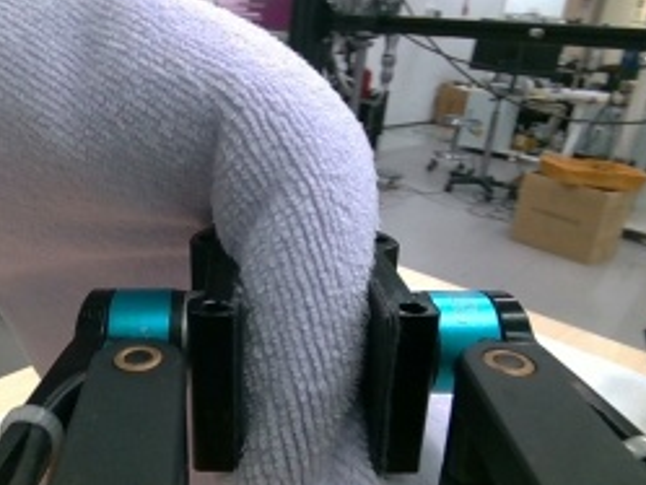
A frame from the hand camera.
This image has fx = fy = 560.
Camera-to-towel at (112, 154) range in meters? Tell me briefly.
0.081m.
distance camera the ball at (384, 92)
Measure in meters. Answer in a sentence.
I don't see any ball in this image.
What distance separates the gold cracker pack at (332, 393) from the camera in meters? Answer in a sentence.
The camera can't see the gold cracker pack from here.
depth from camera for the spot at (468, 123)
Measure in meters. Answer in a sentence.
It's roughly 4.731m from the lens.
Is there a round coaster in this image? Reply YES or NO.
NO
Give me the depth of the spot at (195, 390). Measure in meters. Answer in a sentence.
It's roughly 0.076m from the lens.
